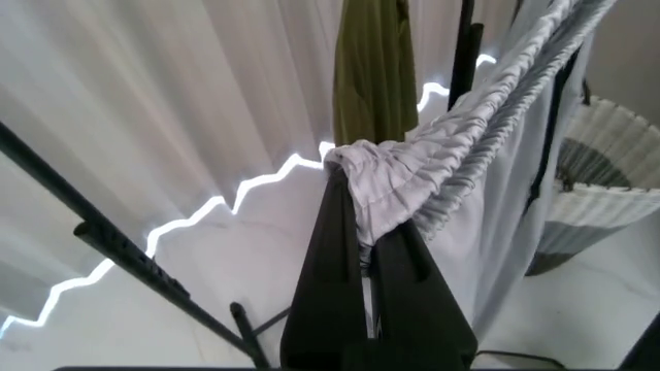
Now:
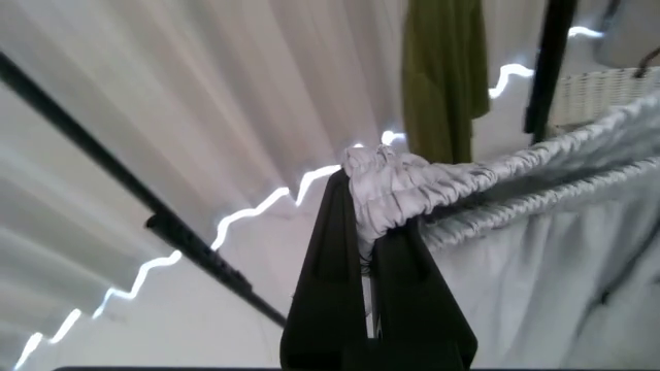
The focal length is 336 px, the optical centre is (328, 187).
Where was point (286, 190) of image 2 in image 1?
[221, 198]
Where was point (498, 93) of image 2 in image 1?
[422, 108]
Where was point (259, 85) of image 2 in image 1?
[194, 91]
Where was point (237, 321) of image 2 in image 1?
[170, 337]
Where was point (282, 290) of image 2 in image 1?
[218, 298]
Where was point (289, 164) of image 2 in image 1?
[225, 172]
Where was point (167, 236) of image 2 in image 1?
[100, 243]
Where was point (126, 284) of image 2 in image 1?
[32, 310]
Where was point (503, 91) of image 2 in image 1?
[425, 106]
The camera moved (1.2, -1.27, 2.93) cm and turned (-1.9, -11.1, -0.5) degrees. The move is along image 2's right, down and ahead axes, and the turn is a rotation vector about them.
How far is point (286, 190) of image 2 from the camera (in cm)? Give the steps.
Match in image 1: (221, 198)
Lens distortion: small
With the camera's turn undone = (221, 198) rotated by (1.9, 11.1, 0.5) degrees = (289, 186)
Disparity in y = 186 - 190 = -4 px, too small to triangulate
Depth by eye ≈ 139.8 cm
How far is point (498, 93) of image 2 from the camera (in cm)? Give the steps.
Match in image 1: (422, 108)
Lens distortion: small
With the camera's turn undone = (422, 108) rotated by (1.9, 11.1, 0.5) degrees = (499, 91)
Disparity in y = 91 - 93 = -2 px, too small to triangulate
Depth by eye ≈ 150.3 cm
